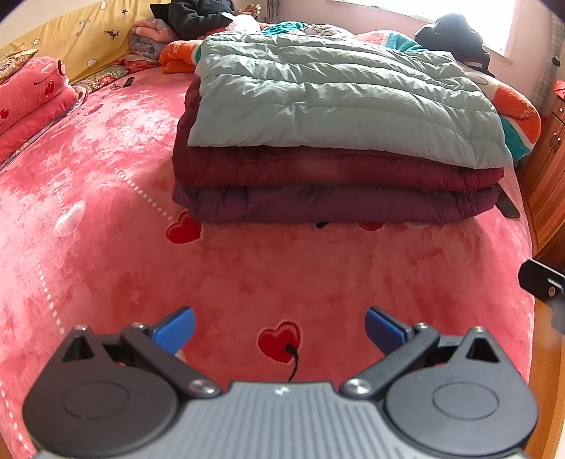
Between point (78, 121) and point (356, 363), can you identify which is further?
point (78, 121)

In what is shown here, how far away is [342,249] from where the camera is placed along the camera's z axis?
31.0cm

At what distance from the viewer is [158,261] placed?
301mm

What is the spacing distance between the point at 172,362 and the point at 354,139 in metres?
0.25

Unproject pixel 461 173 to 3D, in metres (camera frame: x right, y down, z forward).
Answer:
(0.238, -0.098, 0.279)

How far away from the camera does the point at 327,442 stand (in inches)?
1.66

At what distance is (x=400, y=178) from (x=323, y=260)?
133mm

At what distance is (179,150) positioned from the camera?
26.9cm

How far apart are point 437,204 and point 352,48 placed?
0.24 metres

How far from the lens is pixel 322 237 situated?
0.32 m

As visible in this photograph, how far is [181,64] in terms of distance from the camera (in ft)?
2.56

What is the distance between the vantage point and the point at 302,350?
0.25m

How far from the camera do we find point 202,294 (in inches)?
10.94

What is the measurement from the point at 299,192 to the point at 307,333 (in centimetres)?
15.9

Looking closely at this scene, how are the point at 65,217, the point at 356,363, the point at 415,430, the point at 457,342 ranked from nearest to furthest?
1. the point at 415,430
2. the point at 457,342
3. the point at 356,363
4. the point at 65,217

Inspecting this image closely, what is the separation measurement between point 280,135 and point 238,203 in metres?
0.10

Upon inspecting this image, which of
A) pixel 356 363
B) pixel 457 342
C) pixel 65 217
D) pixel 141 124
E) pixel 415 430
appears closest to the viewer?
pixel 415 430

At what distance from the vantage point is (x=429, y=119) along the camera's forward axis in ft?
0.78

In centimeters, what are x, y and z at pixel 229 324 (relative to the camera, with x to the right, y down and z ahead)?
(-5.3, 7.8, 25.9)

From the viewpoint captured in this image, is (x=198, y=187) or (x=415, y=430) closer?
(x=415, y=430)

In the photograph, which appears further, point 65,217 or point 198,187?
point 65,217

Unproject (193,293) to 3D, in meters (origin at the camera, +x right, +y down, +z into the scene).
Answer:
(-0.096, 0.051, 0.278)

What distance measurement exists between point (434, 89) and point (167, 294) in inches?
16.46
